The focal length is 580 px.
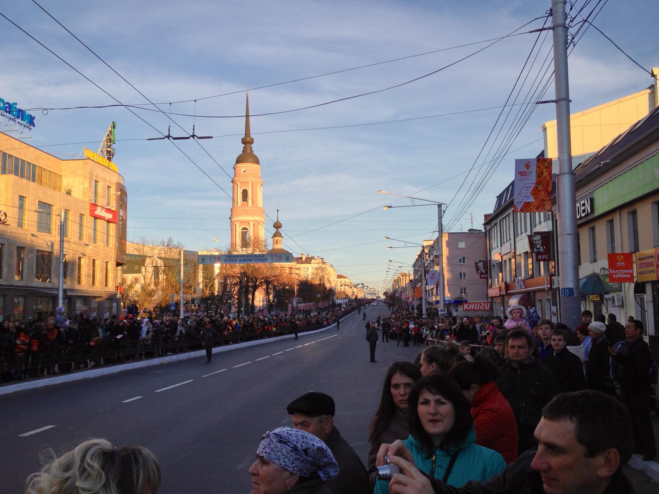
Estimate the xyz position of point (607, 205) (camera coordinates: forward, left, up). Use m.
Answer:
(22.77, -10.92, 1.63)

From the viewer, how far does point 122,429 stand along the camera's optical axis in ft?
34.0

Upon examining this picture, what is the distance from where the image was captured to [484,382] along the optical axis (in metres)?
4.43

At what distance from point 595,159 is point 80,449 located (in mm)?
29584

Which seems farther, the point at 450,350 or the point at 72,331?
the point at 72,331

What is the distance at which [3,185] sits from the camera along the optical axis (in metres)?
39.8

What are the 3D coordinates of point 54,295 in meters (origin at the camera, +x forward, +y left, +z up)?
(45.31, 21.52, -3.83)

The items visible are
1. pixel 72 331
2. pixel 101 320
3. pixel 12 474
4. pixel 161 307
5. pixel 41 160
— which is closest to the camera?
pixel 12 474

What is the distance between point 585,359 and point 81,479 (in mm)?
10697

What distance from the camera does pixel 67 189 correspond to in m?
49.7

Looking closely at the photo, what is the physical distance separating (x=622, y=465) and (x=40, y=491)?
7.16ft

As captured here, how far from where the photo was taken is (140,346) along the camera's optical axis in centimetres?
2600

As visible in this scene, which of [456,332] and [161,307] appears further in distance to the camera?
[161,307]

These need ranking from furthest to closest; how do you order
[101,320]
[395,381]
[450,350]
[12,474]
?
[101,320] > [12,474] > [450,350] > [395,381]

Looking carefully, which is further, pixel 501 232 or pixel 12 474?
pixel 501 232

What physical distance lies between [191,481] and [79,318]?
16240 mm

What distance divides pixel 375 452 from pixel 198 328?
30.9 meters

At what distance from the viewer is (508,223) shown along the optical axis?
4559 centimetres

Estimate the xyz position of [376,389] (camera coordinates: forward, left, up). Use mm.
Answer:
(16125, -1299, -3969)

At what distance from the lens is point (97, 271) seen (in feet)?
173

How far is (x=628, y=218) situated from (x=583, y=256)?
585 cm

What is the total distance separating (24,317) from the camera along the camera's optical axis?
137ft

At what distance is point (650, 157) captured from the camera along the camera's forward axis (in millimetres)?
18703
